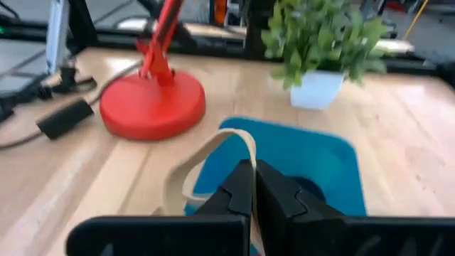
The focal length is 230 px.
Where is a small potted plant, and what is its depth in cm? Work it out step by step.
Position in the image: (320, 35)
Edge pixels: (265, 54), (382, 54)
Span in pixels = 382 - 265 = 117 px
Actual span ≈ 14.8 cm
Distance from the camera = focal length · actual span / span in pixels = 230 · 14.8 / 117 = 29.1 cm
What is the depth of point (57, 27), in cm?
41.2
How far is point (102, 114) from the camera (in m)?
0.30
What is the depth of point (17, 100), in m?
0.33
